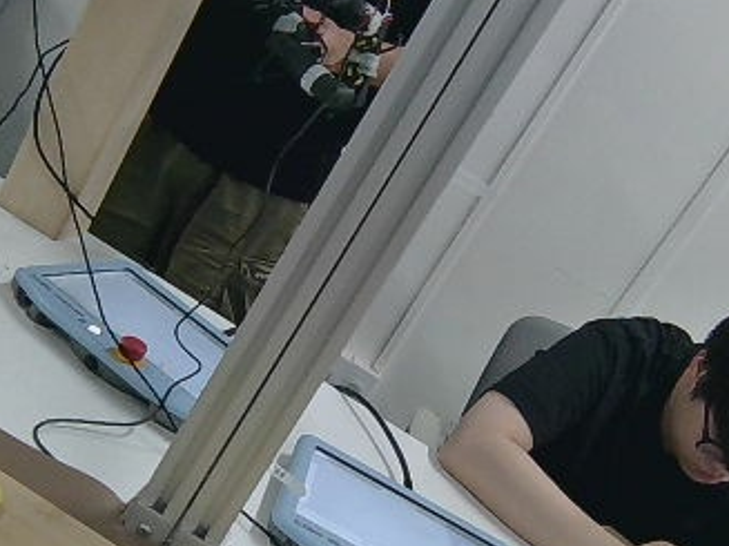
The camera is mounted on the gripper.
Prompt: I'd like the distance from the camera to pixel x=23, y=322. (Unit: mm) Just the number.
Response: 1082

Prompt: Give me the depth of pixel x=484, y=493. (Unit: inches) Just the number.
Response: 50.9

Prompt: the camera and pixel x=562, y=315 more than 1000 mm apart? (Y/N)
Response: Y.

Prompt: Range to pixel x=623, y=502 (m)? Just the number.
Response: 1.408

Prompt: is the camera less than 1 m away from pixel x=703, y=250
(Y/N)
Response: N.

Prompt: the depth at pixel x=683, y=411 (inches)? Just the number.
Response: 54.0

